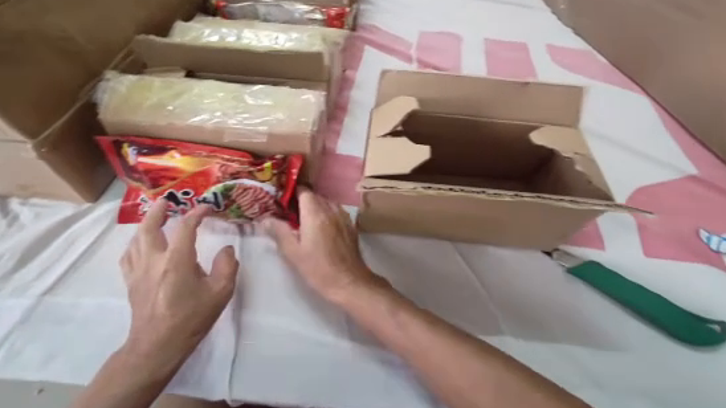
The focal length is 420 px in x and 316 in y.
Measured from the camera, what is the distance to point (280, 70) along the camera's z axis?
412mm

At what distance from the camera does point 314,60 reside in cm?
40.3

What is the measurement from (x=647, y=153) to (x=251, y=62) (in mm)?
538

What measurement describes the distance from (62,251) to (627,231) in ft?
1.989

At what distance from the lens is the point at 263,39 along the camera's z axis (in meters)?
0.466

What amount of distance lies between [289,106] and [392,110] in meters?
0.098

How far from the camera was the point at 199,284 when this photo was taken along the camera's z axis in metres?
0.362

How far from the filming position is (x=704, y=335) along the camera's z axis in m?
0.442

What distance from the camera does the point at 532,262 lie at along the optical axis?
0.477m

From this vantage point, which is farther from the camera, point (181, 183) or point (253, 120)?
point (181, 183)

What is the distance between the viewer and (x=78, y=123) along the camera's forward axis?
0.405 meters

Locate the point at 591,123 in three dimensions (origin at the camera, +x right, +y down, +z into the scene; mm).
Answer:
(329, -151, 593)

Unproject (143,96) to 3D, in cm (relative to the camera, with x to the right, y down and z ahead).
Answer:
(-21.7, -13.5, 38.5)

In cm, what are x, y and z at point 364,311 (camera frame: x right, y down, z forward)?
(0.1, 10.7, 38.0)

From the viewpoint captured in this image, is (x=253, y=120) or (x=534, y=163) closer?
(x=253, y=120)

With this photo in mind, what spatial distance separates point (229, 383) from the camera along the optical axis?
0.403 m

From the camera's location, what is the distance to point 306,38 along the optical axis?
46.2cm

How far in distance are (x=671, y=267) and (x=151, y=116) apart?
563 millimetres

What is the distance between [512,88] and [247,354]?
15.49 inches

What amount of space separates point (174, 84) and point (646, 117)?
2.118ft
